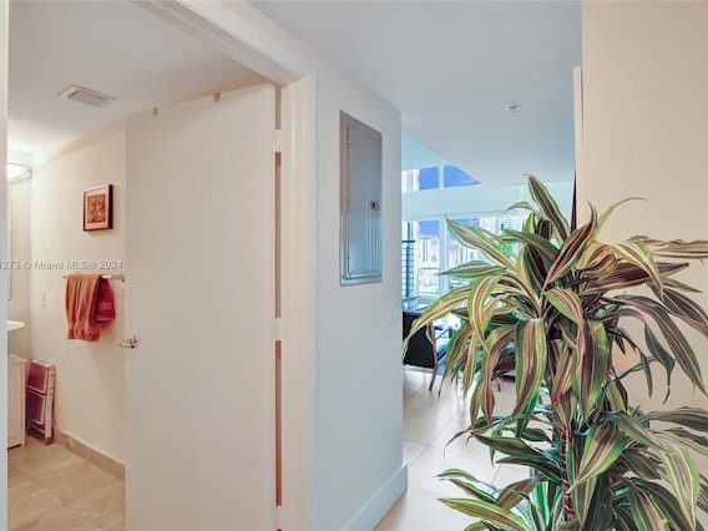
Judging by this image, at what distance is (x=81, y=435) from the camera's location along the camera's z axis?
8.68 ft

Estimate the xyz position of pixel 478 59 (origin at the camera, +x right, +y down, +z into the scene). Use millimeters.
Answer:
(535, -888, 1598)

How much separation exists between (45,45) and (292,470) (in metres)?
1.99

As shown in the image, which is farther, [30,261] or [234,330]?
[30,261]

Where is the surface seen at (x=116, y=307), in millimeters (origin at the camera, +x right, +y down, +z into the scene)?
(-1506, 265, 2409)

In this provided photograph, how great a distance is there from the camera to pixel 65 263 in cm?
271

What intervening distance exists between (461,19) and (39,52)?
5.64 ft

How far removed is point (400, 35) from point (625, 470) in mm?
1498

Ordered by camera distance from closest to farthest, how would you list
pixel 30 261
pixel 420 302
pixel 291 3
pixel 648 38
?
pixel 648 38, pixel 291 3, pixel 30 261, pixel 420 302

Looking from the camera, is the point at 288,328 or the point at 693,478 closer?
the point at 693,478

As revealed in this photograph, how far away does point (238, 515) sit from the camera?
1.57 m

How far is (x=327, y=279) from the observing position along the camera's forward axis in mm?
1639

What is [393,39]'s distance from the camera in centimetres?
146

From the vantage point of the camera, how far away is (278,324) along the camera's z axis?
1.55 meters

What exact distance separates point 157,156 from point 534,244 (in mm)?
1717

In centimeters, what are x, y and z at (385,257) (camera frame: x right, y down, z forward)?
(18, -5, 211)

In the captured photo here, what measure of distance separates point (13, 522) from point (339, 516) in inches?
70.6

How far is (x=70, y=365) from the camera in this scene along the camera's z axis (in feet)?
8.89

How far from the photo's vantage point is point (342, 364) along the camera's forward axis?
1737mm

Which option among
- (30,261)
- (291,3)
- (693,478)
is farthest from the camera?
(30,261)

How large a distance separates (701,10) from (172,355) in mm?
2162

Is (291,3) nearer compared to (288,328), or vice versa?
(291,3)

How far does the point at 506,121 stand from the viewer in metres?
2.48
